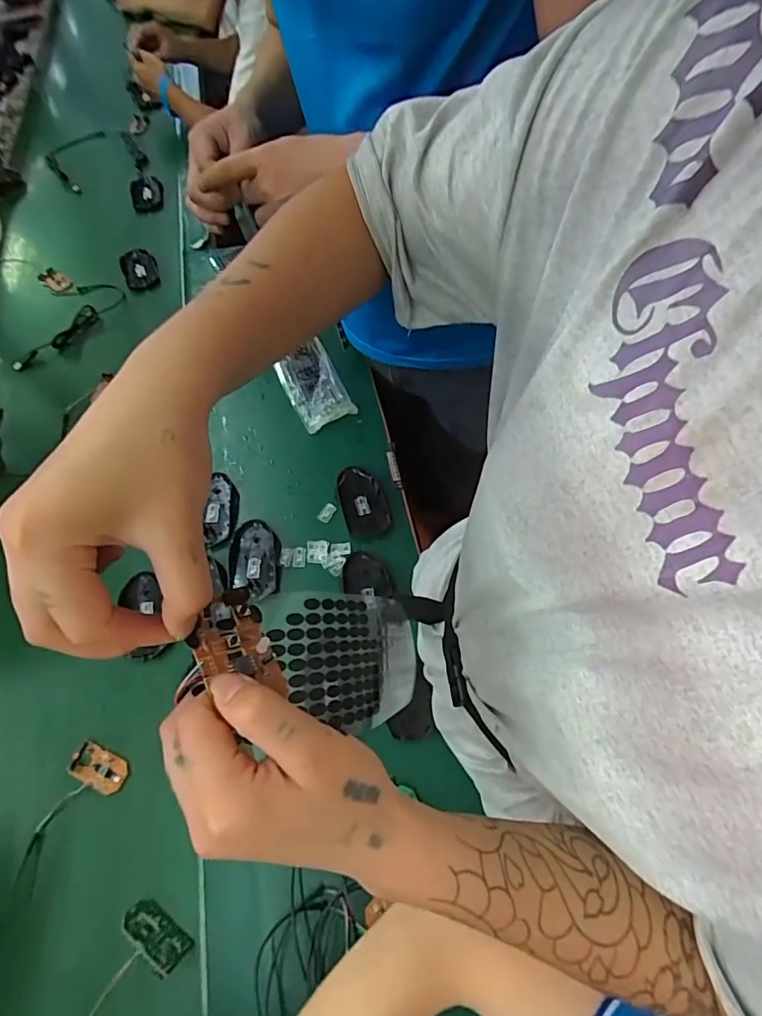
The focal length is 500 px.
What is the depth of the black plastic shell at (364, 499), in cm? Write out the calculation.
Opposite edges: (352, 466), (374, 540)
Real span ~ 11.1 cm
Span in pixels = sqrt((374 - 352)**2 + (540 - 466)**2) = 77 px
Distance = focal length * real span / span in pixels = 500 * 11.1 / 77 = 72.1 cm
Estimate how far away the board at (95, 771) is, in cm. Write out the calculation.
Opposite edges: (73, 755), (125, 784)
Real span ~ 6.8 cm
Span in pixels = sqrt((125 - 73)**2 + (784 - 755)**2) = 60 px
Distance = focal length * real span / span in pixels = 500 * 6.8 / 60 = 56.7 cm
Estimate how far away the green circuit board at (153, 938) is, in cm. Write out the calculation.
Opposite edges: (129, 909), (180, 962)
Real span ~ 7.2 cm
Span in pixels = sqrt((180 - 129)**2 + (962 - 909)**2) = 74 px
Distance = focal length * real span / span in pixels = 500 * 7.2 / 74 = 48.6 cm
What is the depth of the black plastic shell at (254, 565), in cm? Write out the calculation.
Opposite edges: (254, 519), (254, 601)
Real span ~ 10.9 cm
Span in pixels = 601 - 519 = 82 px
Distance = focal length * real span / span in pixels = 500 * 10.9 / 82 = 66.5 cm
